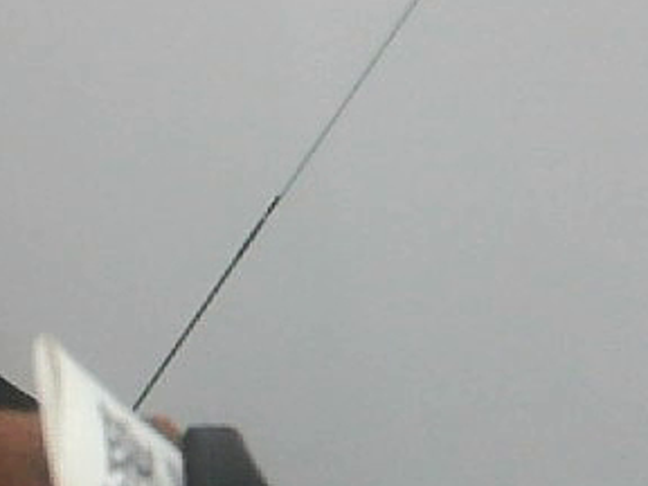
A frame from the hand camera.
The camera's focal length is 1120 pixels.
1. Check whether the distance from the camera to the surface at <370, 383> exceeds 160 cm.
no
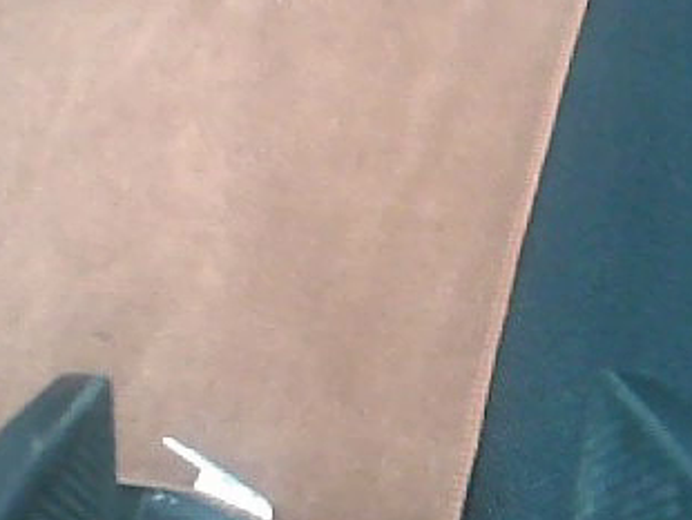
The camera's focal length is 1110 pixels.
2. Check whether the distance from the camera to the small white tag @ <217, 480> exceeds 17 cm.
yes
